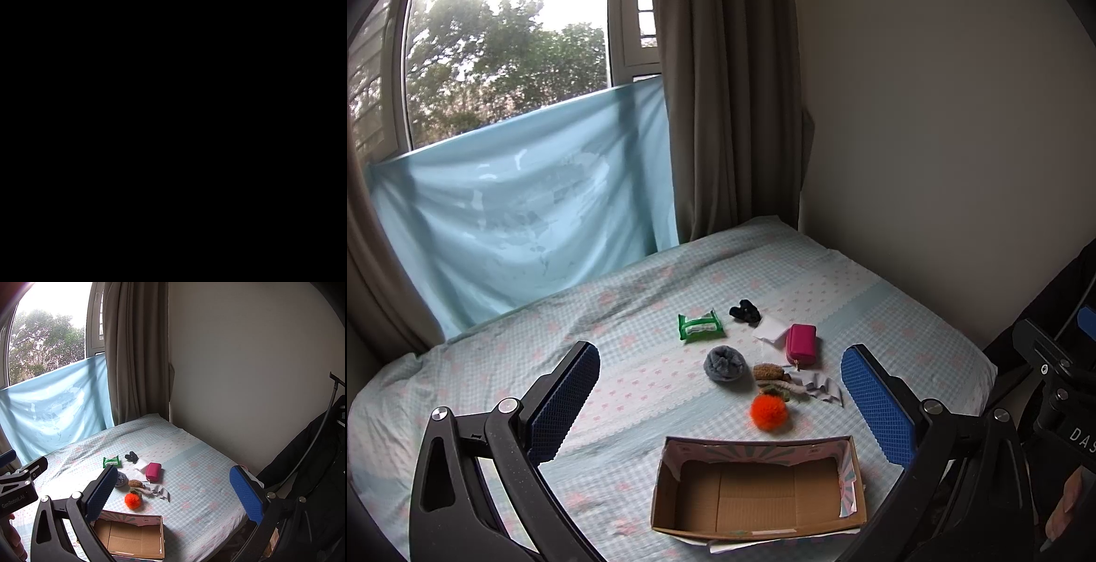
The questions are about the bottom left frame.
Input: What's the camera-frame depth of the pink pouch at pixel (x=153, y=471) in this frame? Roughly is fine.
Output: 630 mm
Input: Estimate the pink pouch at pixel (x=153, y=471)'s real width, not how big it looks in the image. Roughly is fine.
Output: 69 mm
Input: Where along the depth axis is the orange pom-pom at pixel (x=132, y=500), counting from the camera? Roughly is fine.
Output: 480 mm
